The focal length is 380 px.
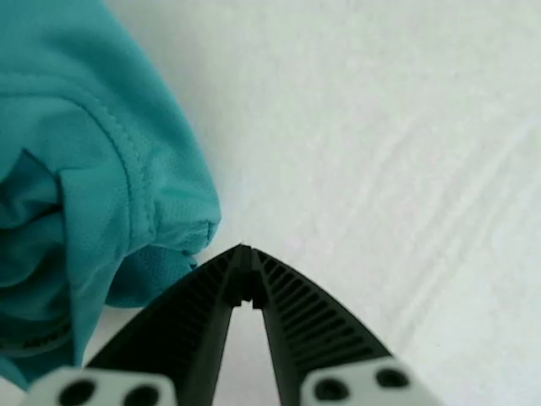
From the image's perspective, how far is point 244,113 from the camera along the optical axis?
126mm

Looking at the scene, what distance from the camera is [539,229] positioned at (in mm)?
141

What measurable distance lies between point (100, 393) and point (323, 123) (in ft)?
0.317

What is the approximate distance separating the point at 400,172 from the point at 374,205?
1.5 centimetres

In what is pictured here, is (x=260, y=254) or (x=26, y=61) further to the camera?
(x=260, y=254)

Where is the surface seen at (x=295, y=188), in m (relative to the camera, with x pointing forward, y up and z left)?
(0.137, 0.005, -0.009)

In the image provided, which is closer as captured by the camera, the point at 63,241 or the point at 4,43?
the point at 4,43

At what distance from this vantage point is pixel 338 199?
13.8 cm

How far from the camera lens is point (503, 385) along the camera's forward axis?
0.173 meters

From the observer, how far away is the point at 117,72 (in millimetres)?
101

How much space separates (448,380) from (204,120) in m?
0.155

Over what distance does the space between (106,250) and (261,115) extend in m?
0.064

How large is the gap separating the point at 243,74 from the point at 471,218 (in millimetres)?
96

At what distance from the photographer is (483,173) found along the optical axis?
0.133 m

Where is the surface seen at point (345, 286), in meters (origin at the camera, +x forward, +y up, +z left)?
(0.153, -0.033, -0.030)

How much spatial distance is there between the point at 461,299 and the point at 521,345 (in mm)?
40

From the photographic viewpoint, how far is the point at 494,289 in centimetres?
15.2

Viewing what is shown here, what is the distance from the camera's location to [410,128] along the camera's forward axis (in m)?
0.127

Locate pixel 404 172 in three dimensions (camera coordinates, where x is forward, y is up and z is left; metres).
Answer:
(0.133, 0.011, -0.047)

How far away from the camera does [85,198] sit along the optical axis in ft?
0.348
